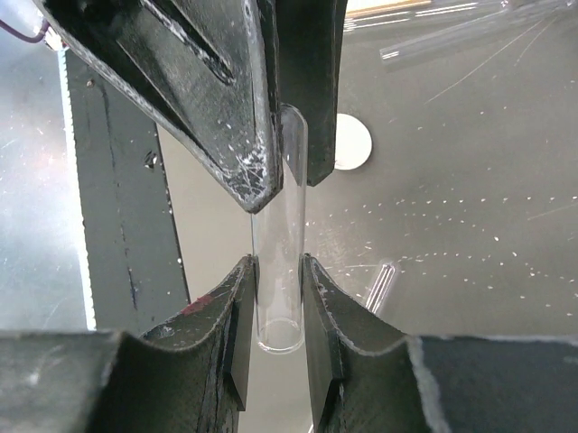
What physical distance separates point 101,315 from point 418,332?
31.3cm

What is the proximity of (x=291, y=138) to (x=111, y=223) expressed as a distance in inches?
13.04

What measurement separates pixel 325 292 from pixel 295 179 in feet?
0.145

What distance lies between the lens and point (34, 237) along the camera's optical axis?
0.422 meters

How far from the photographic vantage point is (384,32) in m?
0.322

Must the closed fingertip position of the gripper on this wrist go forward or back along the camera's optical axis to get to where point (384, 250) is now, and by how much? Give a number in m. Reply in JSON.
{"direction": "forward", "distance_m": 0.140}

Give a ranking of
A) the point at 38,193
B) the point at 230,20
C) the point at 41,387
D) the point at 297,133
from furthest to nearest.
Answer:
the point at 38,193 > the point at 297,133 > the point at 230,20 > the point at 41,387

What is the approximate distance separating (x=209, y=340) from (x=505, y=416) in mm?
52

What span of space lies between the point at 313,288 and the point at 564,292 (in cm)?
22.9

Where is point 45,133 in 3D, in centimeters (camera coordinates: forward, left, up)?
(45.0, 31.3, 11.0)

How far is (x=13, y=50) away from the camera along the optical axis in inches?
20.02

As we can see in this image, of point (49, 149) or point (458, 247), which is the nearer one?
point (458, 247)

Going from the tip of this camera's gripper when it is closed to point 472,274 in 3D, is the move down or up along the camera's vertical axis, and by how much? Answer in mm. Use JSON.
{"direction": "down", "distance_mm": 21}

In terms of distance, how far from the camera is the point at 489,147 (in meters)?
0.275

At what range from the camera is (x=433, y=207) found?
282 millimetres

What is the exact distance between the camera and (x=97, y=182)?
0.405 m

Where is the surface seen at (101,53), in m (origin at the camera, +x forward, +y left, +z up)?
(0.098, 0.052, 0.046)

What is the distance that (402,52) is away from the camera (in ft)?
1.028

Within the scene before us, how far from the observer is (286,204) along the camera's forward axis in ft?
0.430

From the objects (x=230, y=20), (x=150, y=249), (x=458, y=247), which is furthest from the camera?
(x=150, y=249)

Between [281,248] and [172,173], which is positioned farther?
[172,173]

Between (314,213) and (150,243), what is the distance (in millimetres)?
177

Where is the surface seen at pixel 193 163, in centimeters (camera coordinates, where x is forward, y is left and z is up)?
(36.9, 9.9, 5.8)

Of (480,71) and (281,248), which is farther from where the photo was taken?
(480,71)

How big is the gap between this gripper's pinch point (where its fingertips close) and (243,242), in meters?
0.189

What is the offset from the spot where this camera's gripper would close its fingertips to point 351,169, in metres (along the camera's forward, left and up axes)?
(0.150, -0.057, 0.063)

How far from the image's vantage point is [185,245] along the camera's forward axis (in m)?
0.355
